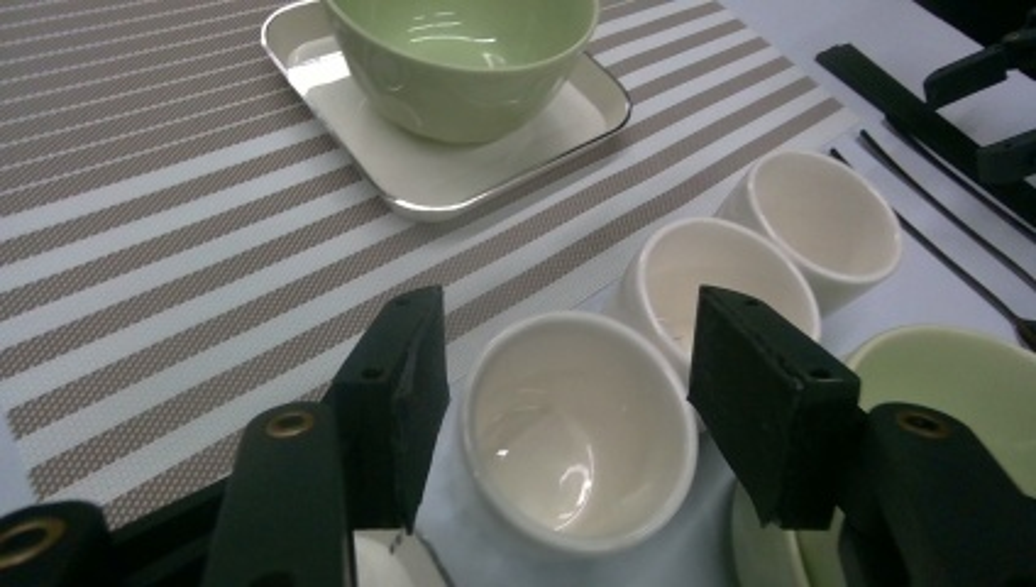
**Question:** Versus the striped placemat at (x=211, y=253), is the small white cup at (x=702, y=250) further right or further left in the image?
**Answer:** right

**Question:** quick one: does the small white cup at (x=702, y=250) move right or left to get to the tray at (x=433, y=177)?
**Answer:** left

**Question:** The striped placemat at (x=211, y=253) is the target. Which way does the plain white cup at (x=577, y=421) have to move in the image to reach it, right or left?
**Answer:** left

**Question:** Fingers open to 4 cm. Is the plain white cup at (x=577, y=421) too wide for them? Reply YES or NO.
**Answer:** YES

